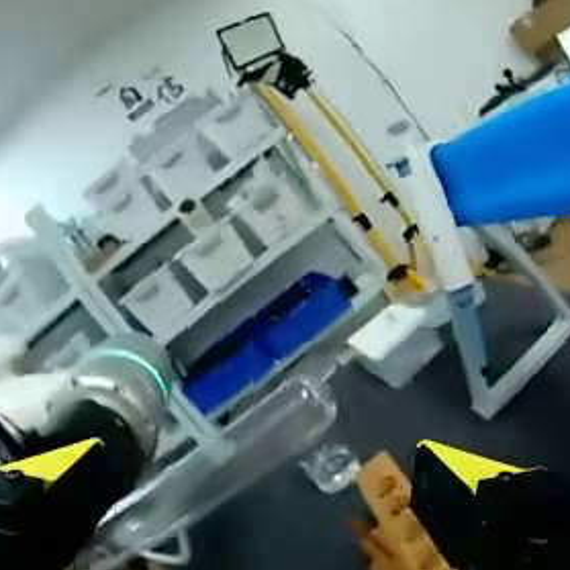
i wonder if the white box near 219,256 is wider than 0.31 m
no
